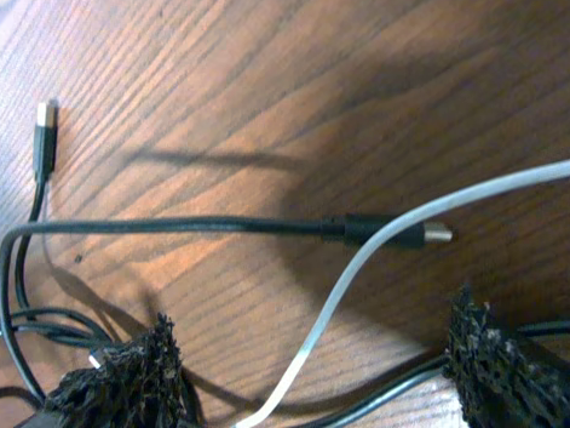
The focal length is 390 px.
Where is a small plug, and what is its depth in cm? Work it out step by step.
Pixel: (44, 150)
Endpoints: (42, 182), (47, 102)
Apparent size = √((47 − 42)² + (182 − 102)²) = 80 px
True size ≈ 4.7 cm
Depth = focal length × true size ÷ apparent size = 390 × 4.7 ÷ 80 = 22.9 cm
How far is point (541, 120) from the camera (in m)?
0.091
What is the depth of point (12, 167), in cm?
26.3
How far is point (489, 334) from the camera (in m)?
0.080
